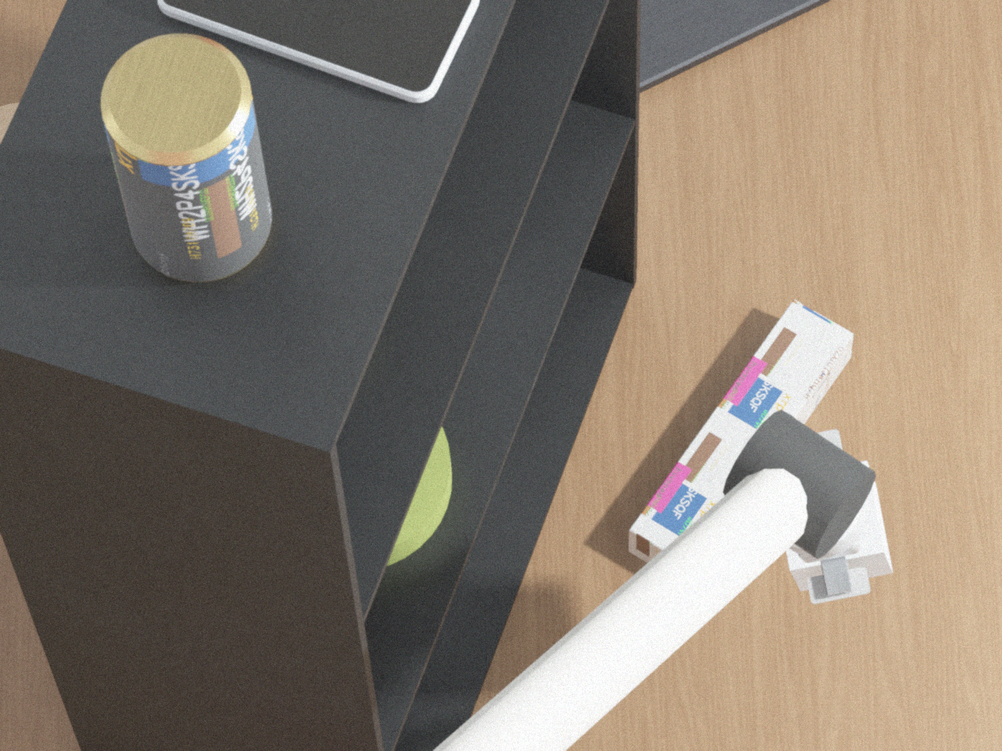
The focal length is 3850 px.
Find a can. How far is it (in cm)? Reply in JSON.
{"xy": [188, 156], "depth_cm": 167.1}
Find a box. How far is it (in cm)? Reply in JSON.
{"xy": [757, 392], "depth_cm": 245.0}
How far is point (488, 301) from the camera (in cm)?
202.0
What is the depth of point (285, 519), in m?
1.84
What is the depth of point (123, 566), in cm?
197.8
